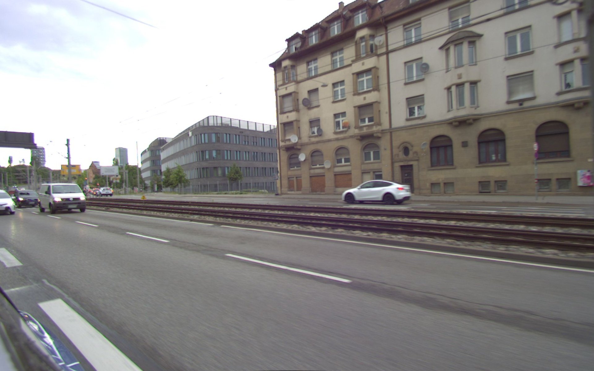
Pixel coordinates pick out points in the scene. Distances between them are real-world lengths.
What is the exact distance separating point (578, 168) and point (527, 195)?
320cm

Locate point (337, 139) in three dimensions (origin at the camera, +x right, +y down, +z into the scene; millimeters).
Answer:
(4778, -4625, 32418)

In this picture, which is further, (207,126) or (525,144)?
(207,126)

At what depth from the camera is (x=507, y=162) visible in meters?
22.9

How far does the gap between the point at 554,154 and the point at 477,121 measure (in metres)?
5.29

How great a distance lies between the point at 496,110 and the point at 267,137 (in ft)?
196

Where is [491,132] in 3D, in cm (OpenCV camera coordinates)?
(1532, -392, 2380)

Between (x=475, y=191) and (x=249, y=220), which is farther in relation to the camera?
(x=475, y=191)

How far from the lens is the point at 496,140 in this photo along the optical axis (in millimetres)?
23593

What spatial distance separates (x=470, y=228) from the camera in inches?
335

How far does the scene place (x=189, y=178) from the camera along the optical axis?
72.2 metres

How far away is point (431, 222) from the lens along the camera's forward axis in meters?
10.5

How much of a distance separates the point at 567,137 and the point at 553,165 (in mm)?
1983

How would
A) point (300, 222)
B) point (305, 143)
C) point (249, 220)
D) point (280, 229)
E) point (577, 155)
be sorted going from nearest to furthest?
point (280, 229) < point (300, 222) < point (249, 220) < point (577, 155) < point (305, 143)

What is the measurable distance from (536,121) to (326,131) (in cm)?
1780

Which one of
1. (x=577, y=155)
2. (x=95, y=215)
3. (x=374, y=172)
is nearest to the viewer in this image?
(x=95, y=215)

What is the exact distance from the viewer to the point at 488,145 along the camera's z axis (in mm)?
23979

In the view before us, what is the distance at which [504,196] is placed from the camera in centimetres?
2261

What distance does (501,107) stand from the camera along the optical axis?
2310cm

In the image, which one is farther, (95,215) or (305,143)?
(305,143)

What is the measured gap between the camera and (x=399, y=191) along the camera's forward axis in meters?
19.3

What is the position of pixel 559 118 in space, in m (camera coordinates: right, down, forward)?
(18.18, -4.33, 21.01)

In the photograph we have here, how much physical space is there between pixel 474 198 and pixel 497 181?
9.31 feet
